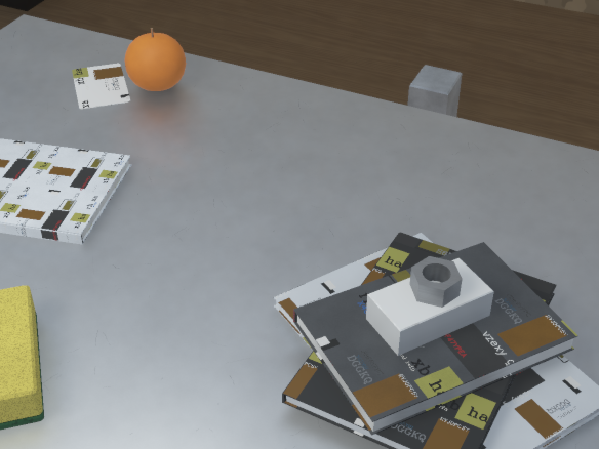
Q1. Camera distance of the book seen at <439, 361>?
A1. 64.4 centimeters

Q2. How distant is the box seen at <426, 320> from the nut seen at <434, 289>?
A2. 2.2 centimeters

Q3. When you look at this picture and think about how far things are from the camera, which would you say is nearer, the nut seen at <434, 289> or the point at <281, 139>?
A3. the nut seen at <434, 289>

